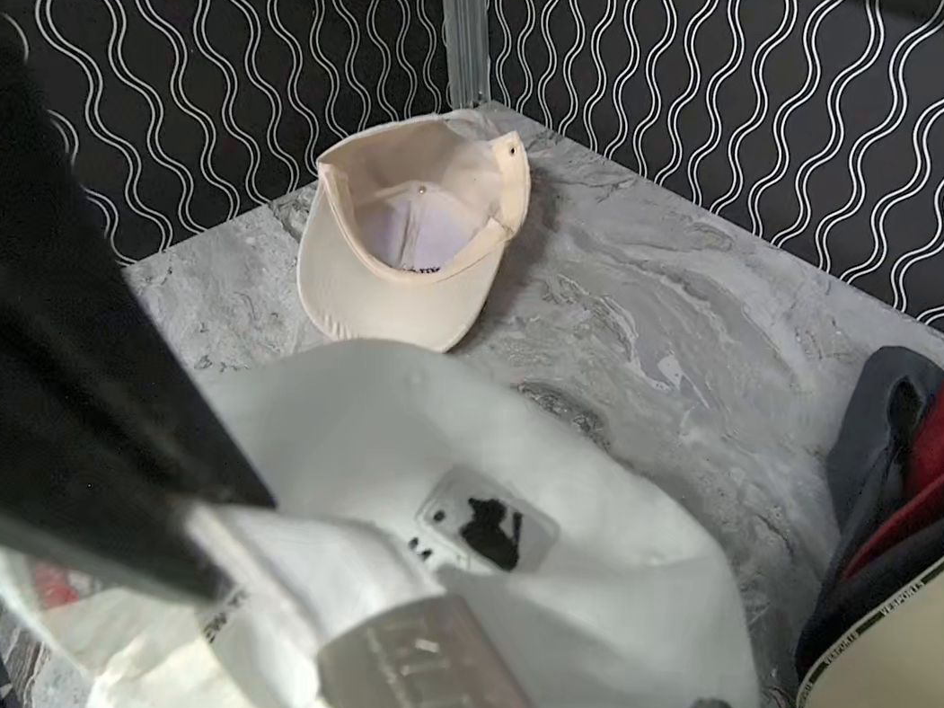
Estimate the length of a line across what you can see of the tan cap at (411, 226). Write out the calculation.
Physical size ≈ 18.4 cm
Opposite edges: (310, 214), (511, 238)
Size in the image = √((511 - 310)² + (238 - 214)²) = 202 px
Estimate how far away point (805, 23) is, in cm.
57.0
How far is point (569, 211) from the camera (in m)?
0.703
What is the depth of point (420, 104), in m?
0.895
